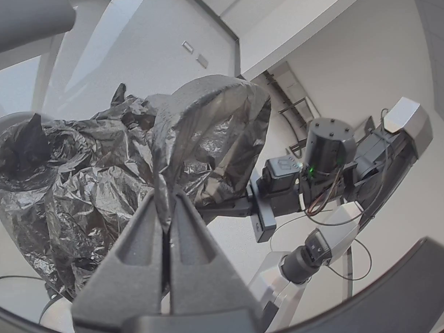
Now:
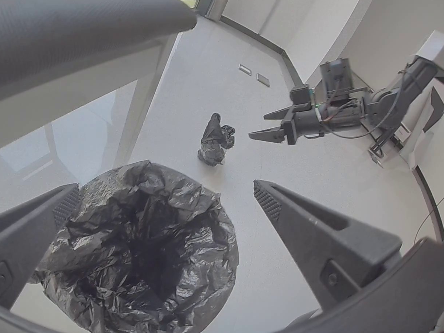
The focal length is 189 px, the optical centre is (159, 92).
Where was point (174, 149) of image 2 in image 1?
[91, 106]
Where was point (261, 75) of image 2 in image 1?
[202, 56]
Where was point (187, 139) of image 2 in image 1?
[105, 99]
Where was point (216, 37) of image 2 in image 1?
[174, 9]
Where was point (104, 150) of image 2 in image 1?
[31, 98]
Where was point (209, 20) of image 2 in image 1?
out of view
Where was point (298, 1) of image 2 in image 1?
out of view
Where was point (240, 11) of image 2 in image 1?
out of view
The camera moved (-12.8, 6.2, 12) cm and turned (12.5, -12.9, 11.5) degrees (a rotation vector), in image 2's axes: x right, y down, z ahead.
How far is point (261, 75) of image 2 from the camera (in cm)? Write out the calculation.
In image 1: (202, 56)
Lens distortion: too large to triangulate
Depth ≈ 143.3 cm
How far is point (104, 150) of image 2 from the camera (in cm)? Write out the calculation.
In image 1: (31, 98)
Lens distortion: too large to triangulate
Depth ≈ 53.7 cm
